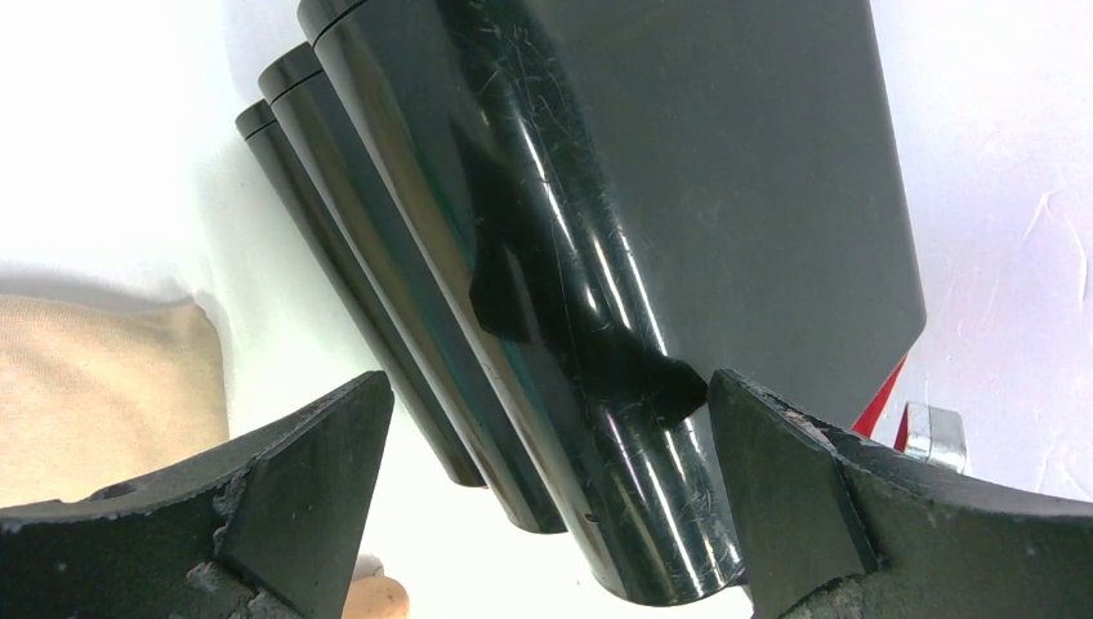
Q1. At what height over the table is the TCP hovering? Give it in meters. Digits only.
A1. 0.158

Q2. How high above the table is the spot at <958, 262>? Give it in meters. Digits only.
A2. 0.073

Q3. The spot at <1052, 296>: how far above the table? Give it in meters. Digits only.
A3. 0.144

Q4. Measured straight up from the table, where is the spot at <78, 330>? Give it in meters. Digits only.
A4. 0.022

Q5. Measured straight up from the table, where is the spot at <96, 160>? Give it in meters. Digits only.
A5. 0.000

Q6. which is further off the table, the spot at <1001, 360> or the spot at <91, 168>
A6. spot at <1001, 360>

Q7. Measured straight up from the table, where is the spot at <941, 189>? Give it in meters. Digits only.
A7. 0.062

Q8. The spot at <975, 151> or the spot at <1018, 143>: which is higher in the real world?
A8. spot at <1018, 143>

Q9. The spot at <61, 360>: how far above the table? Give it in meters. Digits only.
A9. 0.023

